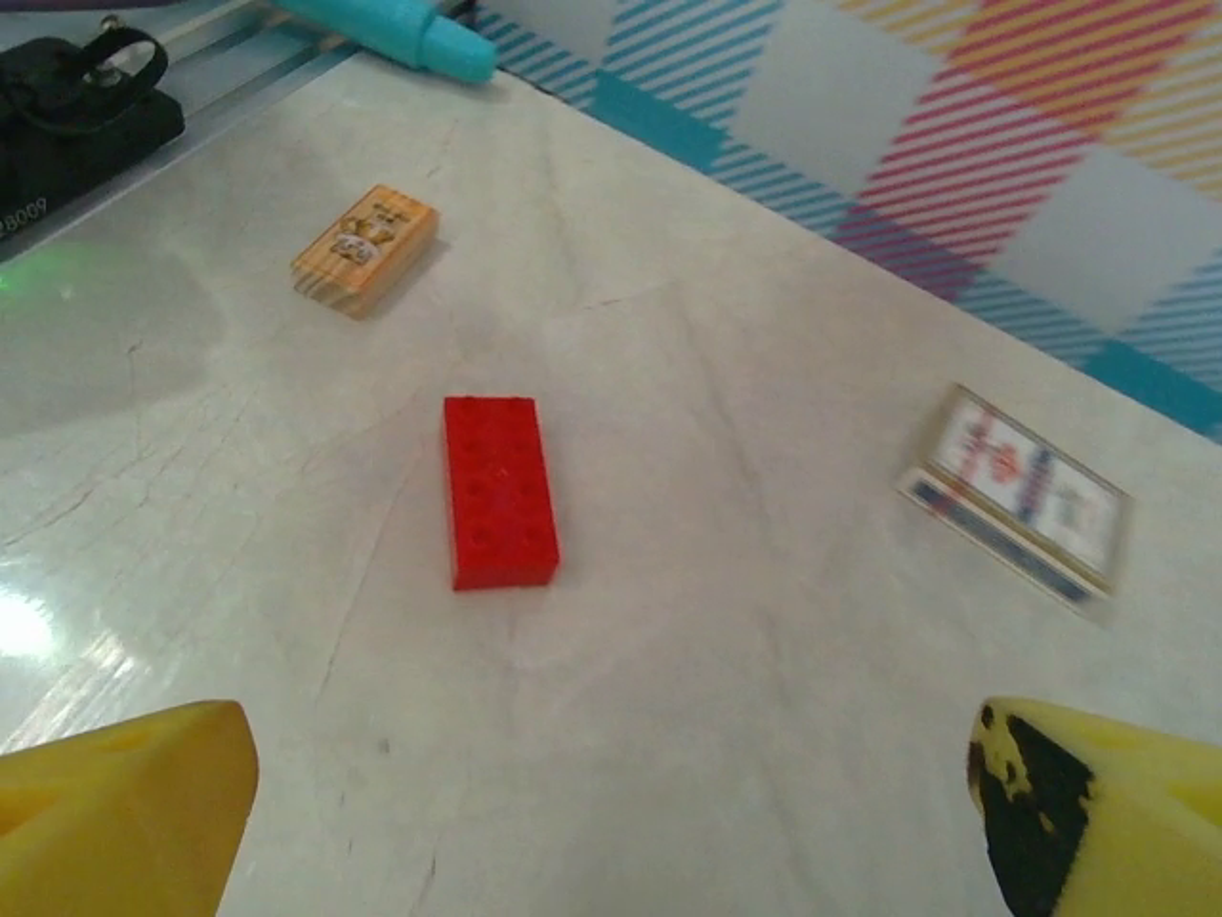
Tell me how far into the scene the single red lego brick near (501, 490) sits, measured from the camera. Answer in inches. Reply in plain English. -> Relative to the camera, the single red lego brick near (501, 490) sits at a depth of 9 in.
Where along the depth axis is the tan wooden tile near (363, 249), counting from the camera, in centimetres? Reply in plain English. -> In camera coordinates, the tan wooden tile near (363, 249) has a depth of 29 cm.
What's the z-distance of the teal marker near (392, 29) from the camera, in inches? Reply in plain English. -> In this image, the depth of the teal marker near (392, 29) is roughly 14 in.
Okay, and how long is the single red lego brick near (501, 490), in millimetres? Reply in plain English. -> End to end, the single red lego brick near (501, 490) spans about 64 mm.
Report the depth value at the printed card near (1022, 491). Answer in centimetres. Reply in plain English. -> From the lens, the printed card near (1022, 491) is about 30 cm away.
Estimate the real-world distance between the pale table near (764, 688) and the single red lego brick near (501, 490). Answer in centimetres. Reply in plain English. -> The distance from the pale table near (764, 688) to the single red lego brick near (501, 490) is 11 cm.
